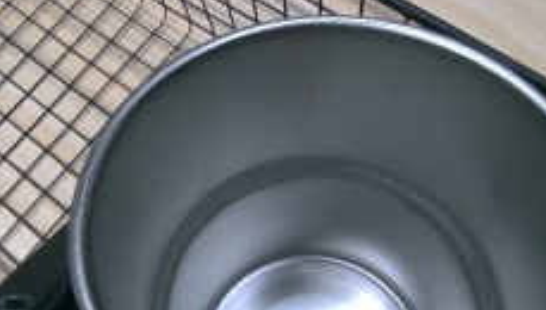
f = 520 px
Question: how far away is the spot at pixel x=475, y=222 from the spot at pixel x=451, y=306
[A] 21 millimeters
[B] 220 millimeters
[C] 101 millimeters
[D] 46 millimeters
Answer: [A] 21 millimeters

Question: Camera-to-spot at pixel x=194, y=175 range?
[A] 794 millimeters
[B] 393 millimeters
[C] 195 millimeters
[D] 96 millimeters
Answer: [D] 96 millimeters

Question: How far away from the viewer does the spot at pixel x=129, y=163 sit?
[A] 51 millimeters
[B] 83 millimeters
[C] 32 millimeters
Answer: [B] 83 millimeters

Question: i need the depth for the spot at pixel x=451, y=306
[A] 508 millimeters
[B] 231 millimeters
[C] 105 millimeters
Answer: [C] 105 millimeters

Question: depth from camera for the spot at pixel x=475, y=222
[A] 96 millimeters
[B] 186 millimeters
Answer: [A] 96 millimeters

